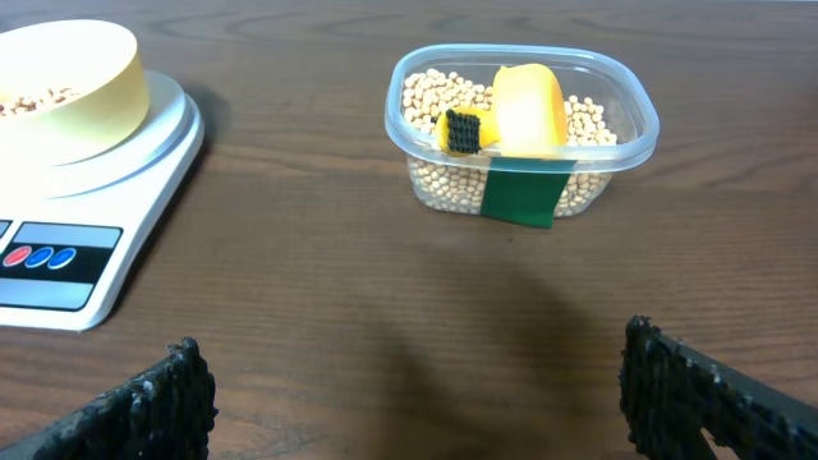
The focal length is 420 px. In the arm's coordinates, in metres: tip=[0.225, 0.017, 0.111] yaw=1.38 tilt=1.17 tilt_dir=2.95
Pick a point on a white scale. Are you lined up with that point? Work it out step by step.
White scale: at (78, 221)
Where the gripper would land if lowered vertically: below the image
Offset right in the image ≈ -0.205 m
Offset up in the image ≈ 0.137 m
Image right, in the arm's axes = (cos(yaw), sin(yaw)) = (cos(1.38), sin(1.38)) = (0.190, 0.982)
Image up, in the arm's axes = (-sin(yaw), cos(yaw)) = (-0.982, 0.190)
Move = offset right · image right + offset up · image up = -0.205 · (0.190, 0.982) + 0.137 · (-0.982, 0.190) = (-0.173, -0.175) m
New position = tip + move = (0.225, 0.017) + (-0.173, -0.175) = (0.052, -0.158) m
Distance to move = √((-0.173)² + (-0.175)²) = 0.246 m
Lined up (within 0.02 m)? 0.246 ≥ 0.02, so no
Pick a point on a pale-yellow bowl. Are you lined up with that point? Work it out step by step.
Pale-yellow bowl: at (78, 55)
Where the gripper would land if lowered vertically: below the image
Offset right in the image ≈ -0.243 m
Offset up in the image ≈ 0.260 m
Image right, in the arm's axes = (cos(yaw), sin(yaw)) = (cos(1.38), sin(1.38)) = (0.190, 0.982)
Image up, in the arm's axes = (-sin(yaw), cos(yaw)) = (-0.982, 0.190)
Move = offset right · image right + offset up · image up = -0.243 · (0.190, 0.982) + 0.260 · (-0.982, 0.190) = (-0.301, -0.189) m
New position = tip + move = (0.225, 0.017) + (-0.301, -0.189) = (-0.076, -0.172) m
Distance to move = √((-0.301)² + (-0.189)²) = 0.355 m
Lined up (within 0.02 m)? 0.355 ≥ 0.02, so no
